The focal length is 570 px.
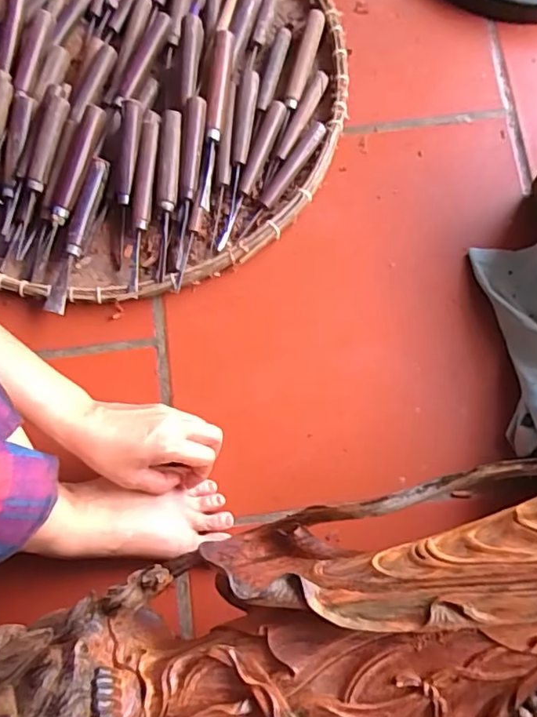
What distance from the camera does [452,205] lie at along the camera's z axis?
634 millimetres

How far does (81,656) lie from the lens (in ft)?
1.08

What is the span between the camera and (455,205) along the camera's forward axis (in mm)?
634

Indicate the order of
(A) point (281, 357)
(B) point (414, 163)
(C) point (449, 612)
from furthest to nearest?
(B) point (414, 163) → (A) point (281, 357) → (C) point (449, 612)

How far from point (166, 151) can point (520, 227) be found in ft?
1.25

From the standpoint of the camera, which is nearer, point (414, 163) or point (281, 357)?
point (281, 357)

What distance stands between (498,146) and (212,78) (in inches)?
12.58

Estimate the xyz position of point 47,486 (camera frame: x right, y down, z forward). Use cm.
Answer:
(-8.3, 4.9, 21.3)

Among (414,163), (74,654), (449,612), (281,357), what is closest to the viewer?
(449,612)

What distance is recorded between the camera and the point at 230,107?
25.72 inches

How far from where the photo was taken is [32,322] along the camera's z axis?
23.79 inches

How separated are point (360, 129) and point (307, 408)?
0.32 m

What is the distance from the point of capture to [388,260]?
0.61 m

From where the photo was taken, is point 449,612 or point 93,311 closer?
point 449,612

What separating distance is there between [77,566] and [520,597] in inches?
16.14

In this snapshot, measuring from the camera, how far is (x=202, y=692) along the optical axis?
32.3 centimetres

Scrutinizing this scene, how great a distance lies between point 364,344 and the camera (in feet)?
1.91

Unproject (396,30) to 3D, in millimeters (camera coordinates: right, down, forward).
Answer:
(150, -375, 705)

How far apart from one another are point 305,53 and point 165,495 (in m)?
0.51

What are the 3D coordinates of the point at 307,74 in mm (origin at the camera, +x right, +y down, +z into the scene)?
(45, -310, 672)

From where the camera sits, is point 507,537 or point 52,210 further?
point 52,210

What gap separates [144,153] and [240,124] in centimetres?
10.9

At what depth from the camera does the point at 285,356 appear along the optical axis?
0.58 m
